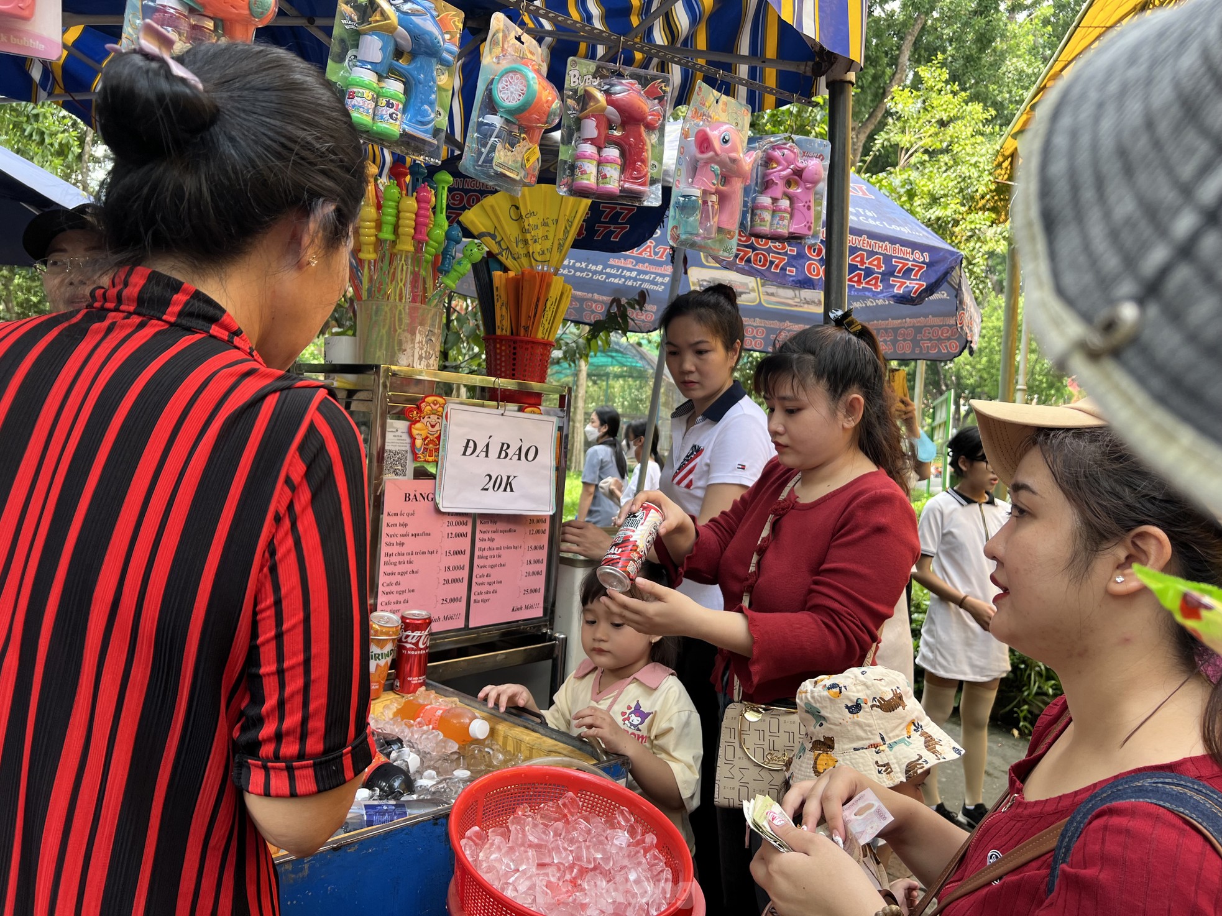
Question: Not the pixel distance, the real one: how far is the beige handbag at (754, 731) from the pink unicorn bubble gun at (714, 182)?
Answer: 1.07 metres.

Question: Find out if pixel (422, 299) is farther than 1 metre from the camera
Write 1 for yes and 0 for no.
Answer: 1

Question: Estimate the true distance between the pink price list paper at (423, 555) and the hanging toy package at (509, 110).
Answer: 0.80 metres.

